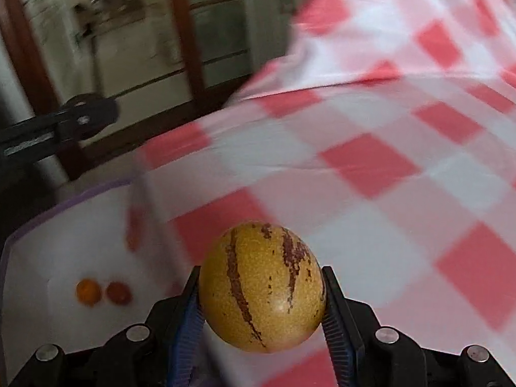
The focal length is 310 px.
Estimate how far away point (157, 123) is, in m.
1.590
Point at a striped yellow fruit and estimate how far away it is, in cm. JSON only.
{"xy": [261, 291], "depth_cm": 8.8}
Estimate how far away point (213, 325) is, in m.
0.095
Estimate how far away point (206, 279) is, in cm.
9.6
